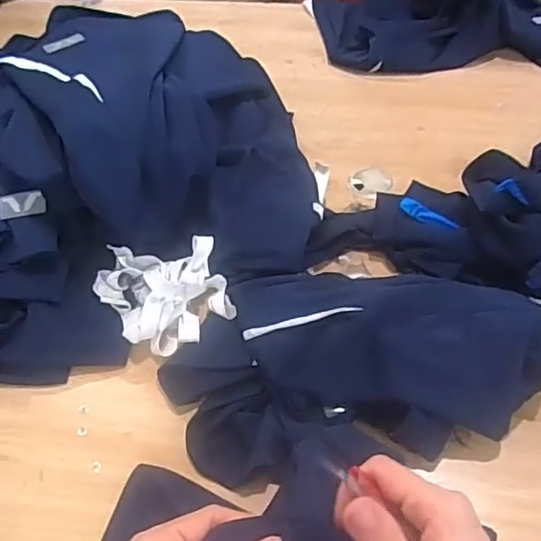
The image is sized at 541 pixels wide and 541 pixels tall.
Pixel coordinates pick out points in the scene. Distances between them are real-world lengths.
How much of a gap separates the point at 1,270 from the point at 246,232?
0.279m

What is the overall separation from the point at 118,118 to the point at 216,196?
141mm

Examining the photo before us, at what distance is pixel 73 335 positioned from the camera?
0.668 metres

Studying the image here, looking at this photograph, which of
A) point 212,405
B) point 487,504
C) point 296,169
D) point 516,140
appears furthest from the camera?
point 516,140

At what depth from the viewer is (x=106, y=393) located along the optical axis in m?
0.640

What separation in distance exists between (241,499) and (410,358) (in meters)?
0.209

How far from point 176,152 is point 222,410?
276mm

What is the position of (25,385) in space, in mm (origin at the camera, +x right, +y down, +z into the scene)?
(-276, 130, 655)

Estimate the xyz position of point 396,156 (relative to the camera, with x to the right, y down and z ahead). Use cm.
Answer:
(18.2, -16.4, 85.5)

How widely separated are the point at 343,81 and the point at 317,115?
10.0 cm

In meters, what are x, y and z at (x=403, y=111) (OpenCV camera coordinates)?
(0.205, -0.246, 0.918)

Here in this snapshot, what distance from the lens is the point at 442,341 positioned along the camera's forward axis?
1.860 feet

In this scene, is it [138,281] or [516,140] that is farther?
[516,140]

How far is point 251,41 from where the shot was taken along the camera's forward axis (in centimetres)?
105.3

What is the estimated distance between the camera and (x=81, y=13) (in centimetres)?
84.2

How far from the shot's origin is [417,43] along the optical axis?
3.201 ft

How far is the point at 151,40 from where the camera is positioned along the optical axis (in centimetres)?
75.7

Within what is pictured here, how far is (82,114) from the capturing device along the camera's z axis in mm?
608

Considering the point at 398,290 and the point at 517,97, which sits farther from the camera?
the point at 517,97

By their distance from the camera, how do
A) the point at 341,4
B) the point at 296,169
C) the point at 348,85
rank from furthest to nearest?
the point at 341,4, the point at 348,85, the point at 296,169

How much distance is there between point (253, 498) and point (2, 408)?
29.5 cm

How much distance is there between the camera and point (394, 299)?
60.5 cm

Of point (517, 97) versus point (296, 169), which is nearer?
point (296, 169)
